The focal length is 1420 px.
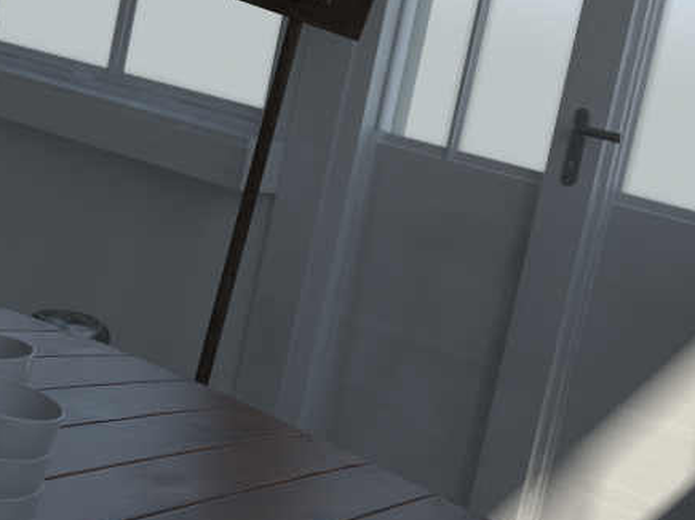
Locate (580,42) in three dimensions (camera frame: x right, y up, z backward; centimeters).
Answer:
(52, 49, -316)

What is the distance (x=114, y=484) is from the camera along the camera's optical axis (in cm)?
178

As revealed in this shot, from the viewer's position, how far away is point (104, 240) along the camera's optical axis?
405 cm

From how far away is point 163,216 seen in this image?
3.92 metres

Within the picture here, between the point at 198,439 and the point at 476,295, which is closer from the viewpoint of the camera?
the point at 198,439

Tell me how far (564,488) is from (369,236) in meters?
0.79

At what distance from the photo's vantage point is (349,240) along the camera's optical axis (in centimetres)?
361

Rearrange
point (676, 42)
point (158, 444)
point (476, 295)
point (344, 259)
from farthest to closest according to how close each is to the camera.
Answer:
point (344, 259) → point (476, 295) → point (676, 42) → point (158, 444)

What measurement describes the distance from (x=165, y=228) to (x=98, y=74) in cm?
56

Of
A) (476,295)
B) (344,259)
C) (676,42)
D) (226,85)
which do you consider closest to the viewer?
(676,42)

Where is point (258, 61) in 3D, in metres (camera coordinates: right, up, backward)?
(-0.24, 0.54, -3.80)

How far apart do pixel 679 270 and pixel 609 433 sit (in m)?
0.40

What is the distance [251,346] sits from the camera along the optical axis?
3717 mm

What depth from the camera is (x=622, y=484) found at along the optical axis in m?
3.18

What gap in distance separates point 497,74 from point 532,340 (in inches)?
25.3

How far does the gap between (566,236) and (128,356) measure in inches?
45.8

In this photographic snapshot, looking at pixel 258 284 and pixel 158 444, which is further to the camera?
pixel 258 284

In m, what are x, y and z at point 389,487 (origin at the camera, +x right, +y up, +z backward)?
(0.06, -0.32, -2.02)

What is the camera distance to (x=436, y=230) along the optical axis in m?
3.46

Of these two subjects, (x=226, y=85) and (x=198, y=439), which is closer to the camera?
(x=198, y=439)

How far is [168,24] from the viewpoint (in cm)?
399

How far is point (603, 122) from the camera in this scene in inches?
123

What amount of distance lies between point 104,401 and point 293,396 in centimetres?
156
